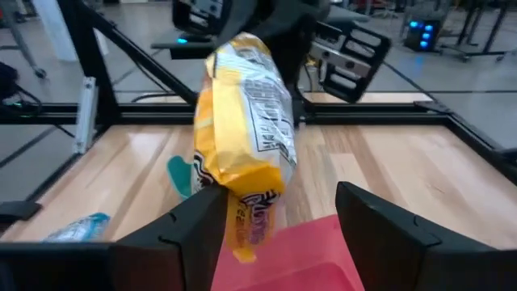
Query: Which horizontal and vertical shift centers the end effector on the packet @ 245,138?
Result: 0.015 m to the left, then 0.024 m up.
